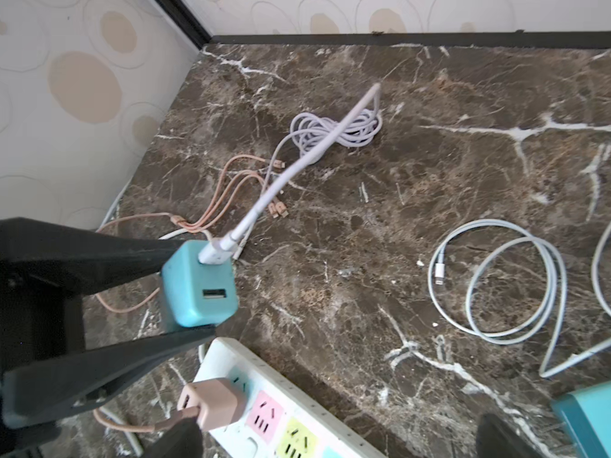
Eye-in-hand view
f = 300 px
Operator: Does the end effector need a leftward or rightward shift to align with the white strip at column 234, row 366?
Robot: Hmm, left.
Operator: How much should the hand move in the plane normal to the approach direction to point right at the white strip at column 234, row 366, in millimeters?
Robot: It's 106 millimeters left and 149 millimeters down in the gripper's frame.
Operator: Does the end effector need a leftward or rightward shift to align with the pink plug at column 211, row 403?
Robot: Hmm, left.
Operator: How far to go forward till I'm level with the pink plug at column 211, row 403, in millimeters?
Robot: Something like 123 millimeters.
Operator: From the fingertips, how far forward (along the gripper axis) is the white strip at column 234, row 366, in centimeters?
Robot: Close to 17.5 centimeters.
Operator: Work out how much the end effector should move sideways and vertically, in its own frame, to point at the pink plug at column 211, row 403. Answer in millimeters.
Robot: To line the gripper up with the pink plug at column 211, row 403 in its own frame, it should move 110 millimeters left and 138 millimeters down.
